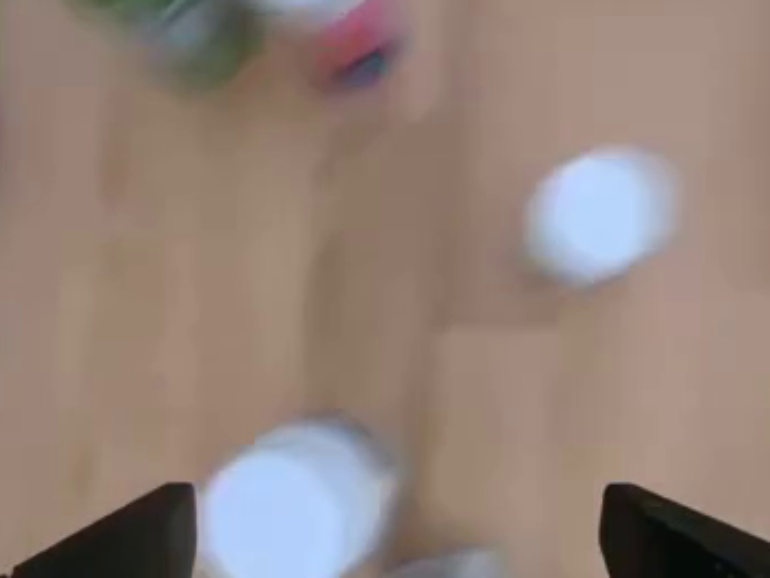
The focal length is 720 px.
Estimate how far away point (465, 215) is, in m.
0.264
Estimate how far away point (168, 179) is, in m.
0.285
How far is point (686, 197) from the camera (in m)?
0.250
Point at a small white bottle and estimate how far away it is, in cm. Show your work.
Position in the image: (295, 501)
Opposite edges: (245, 448), (344, 572)
Apparent size = √((344 - 245)² + (572 - 448)²) = 159 px
Real size ≈ 4.1 cm
Depth = focal length · real size / apparent size = 720 · 4.1 / 159 = 18.6 cm
